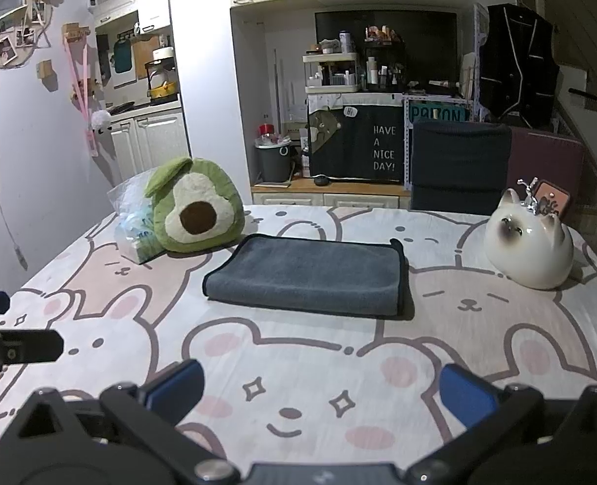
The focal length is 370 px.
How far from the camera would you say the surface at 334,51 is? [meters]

2.047

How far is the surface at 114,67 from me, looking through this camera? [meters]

2.778

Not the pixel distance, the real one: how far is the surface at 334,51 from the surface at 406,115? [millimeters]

601

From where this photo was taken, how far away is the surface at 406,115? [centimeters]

200.9

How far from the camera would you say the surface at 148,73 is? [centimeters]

246.6

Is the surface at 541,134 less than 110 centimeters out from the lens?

No.

